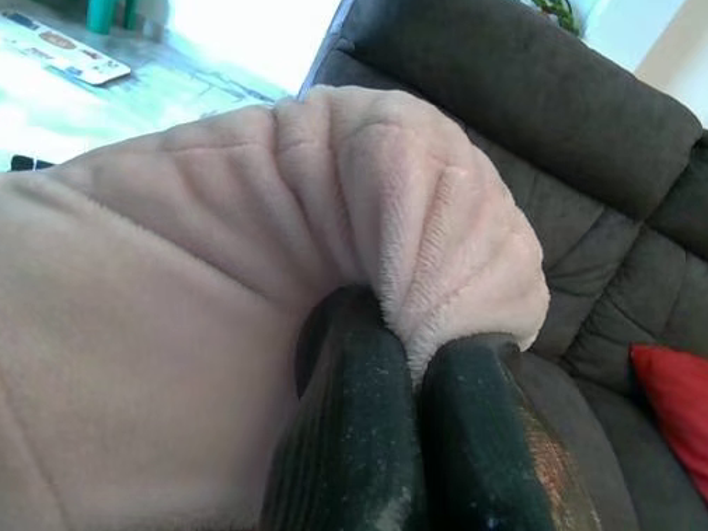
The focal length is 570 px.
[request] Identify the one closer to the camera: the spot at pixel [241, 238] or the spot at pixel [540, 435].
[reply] the spot at pixel [540, 435]
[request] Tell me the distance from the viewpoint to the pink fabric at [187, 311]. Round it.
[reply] 10 cm
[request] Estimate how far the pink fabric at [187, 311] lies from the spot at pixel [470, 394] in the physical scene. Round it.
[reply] 6 cm
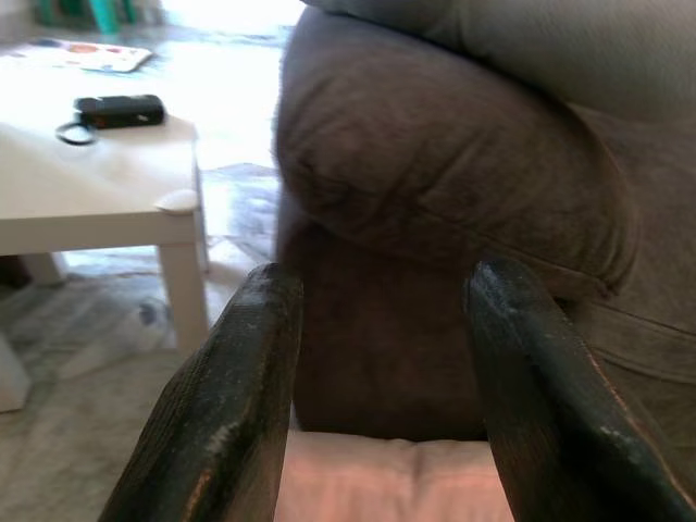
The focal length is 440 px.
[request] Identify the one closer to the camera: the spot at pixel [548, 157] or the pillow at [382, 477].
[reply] the spot at pixel [548, 157]
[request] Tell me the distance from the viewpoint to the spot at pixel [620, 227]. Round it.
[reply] 27 cm
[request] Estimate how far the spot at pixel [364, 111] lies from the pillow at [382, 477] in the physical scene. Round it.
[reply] 27 cm
